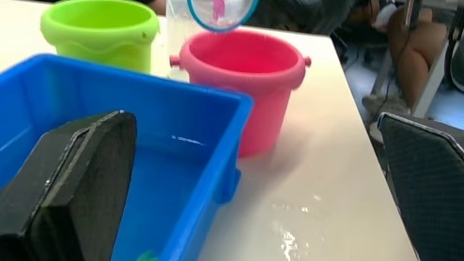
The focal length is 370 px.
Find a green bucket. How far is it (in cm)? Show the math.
Pixel: (110, 31)
Endpoints: (42, 16), (152, 39)
Span in pixels = √((152 − 42)² + (39 − 16)²) = 112 px
True span ≈ 10.7 cm
Distance from the camera = focal length × true span / span in pixels = 370 × 10.7 / 112 = 35.3 cm
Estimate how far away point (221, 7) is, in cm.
35.0
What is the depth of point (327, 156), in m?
0.362
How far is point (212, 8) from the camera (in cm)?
35.2
